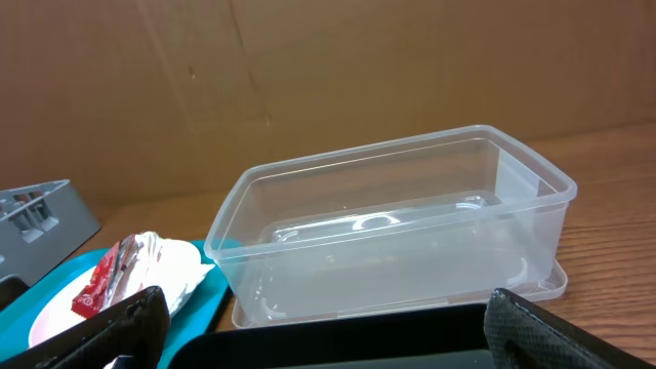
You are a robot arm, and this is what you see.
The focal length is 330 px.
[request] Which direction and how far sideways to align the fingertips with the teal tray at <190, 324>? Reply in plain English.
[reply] Looks like 14.4 cm left.
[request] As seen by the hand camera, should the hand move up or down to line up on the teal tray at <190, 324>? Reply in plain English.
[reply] That's a move down.
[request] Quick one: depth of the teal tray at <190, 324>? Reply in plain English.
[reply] Maybe 34.9 cm.
